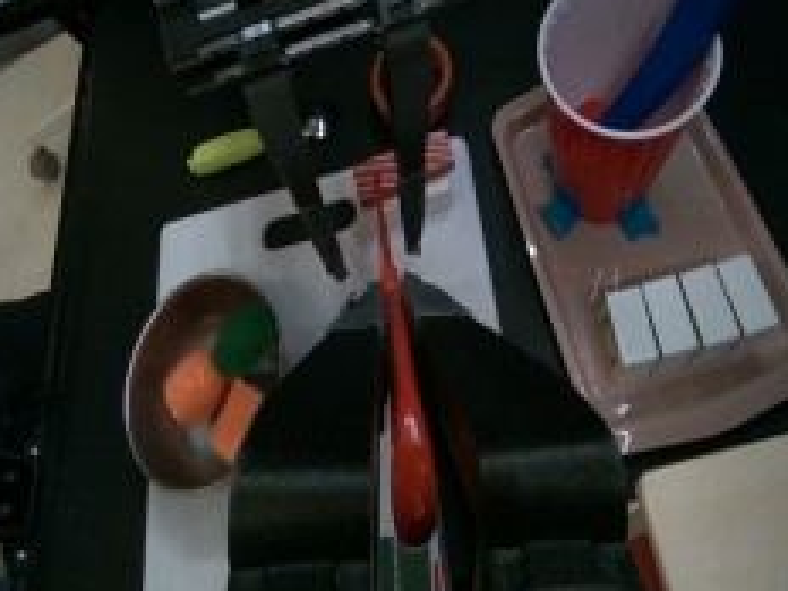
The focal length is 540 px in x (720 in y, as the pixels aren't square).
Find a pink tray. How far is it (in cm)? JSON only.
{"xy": [708, 212], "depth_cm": 39.4}
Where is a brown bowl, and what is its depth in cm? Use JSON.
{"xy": [195, 310], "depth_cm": 41.9}
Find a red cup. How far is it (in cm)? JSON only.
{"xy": [599, 32], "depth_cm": 37.8}
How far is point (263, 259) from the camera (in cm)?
47.0
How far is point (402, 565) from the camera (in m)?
0.32
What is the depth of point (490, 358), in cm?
9.6
